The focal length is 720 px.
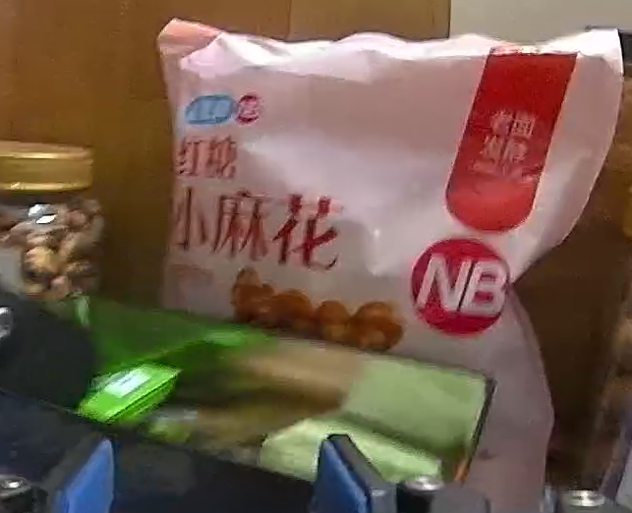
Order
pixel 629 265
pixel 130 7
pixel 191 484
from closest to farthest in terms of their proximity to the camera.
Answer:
pixel 191 484 → pixel 629 265 → pixel 130 7

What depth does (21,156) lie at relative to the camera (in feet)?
1.154

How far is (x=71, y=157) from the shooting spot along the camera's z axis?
0.373 metres

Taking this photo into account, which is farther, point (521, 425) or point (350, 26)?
point (350, 26)

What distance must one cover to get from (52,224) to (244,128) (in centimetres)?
11.3

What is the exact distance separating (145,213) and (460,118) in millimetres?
198

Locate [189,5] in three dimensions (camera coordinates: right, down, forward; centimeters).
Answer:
(-7.1, -14.6, 40.5)

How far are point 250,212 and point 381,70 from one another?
0.092 meters

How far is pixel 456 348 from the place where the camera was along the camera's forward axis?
0.310m

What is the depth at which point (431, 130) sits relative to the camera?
0.334 metres

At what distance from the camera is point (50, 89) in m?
0.432

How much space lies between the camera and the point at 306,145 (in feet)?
1.117

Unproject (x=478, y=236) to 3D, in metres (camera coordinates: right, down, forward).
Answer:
(0.071, -0.009, 0.317)

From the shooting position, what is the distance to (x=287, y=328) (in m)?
0.337

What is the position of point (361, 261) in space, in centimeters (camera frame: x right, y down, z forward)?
(2.0, 0.2, 32.5)

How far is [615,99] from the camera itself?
12.51 inches

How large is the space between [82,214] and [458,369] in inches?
8.57

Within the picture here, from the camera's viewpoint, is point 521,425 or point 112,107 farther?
point 112,107

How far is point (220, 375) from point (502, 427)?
133 millimetres

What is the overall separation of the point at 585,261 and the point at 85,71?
0.307 meters

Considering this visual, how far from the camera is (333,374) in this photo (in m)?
0.323

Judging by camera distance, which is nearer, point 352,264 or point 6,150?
point 352,264

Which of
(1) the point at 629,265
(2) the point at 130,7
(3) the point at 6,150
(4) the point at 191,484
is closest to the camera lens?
(4) the point at 191,484
